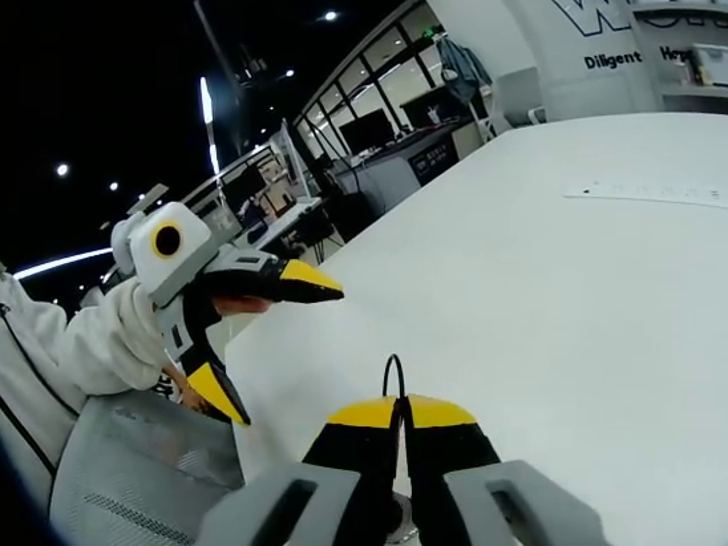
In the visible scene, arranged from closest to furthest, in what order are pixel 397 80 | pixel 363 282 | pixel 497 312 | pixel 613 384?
1. pixel 613 384
2. pixel 497 312
3. pixel 363 282
4. pixel 397 80

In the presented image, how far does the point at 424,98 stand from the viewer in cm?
278.4

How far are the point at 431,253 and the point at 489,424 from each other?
29.3 cm

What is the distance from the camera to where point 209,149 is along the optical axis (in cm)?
427.6

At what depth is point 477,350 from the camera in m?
0.229

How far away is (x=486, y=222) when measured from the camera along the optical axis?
0.405 metres

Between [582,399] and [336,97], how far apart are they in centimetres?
560.8

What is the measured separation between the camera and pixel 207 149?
4.242 meters

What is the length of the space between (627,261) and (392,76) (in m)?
4.374

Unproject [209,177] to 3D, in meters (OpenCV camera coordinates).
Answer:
(-3.243, -1.913, 4.935)

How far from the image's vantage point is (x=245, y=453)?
262 millimetres

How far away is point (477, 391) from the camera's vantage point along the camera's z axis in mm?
195

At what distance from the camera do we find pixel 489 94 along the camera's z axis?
1.888 metres

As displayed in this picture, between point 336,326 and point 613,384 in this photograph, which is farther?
point 336,326

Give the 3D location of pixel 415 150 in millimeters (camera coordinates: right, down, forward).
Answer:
(388, -964, 2041)

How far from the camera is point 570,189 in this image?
0.343 meters

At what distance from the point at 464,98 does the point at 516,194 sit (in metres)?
2.122

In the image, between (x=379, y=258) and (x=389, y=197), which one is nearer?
(x=379, y=258)

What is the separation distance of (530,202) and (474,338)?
27.4 centimetres

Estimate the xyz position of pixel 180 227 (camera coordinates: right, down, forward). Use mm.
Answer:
(-147, -34, 186)

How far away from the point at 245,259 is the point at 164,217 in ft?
0.258

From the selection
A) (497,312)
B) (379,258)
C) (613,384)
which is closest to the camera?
(613,384)

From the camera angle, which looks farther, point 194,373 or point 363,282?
point 363,282
